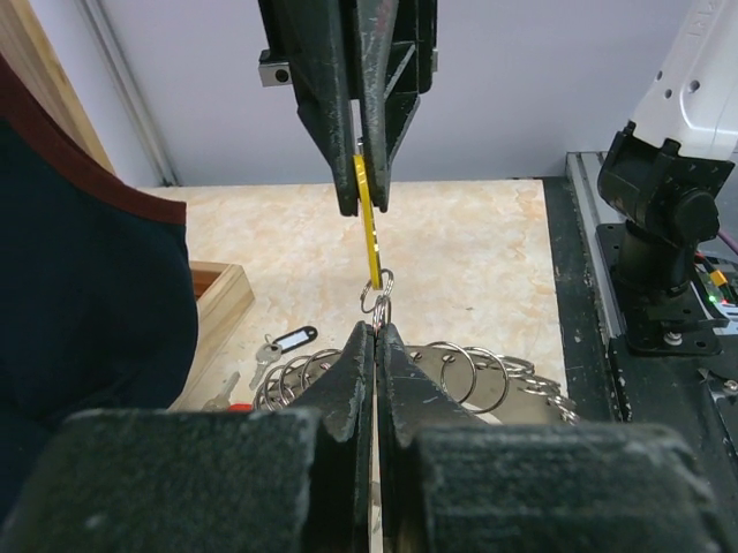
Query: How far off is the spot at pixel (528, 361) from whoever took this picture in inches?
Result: 15.6 inches
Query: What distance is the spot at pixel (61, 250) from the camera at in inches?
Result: 10.6 inches
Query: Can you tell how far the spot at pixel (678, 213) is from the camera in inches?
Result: 13.4 inches
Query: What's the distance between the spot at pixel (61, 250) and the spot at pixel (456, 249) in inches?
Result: 15.6 inches
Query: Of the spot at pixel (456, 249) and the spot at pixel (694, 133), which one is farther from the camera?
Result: The spot at pixel (456, 249)
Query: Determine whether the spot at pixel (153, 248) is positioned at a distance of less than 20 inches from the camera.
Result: Yes
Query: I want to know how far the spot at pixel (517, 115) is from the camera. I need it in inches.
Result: 26.7 inches
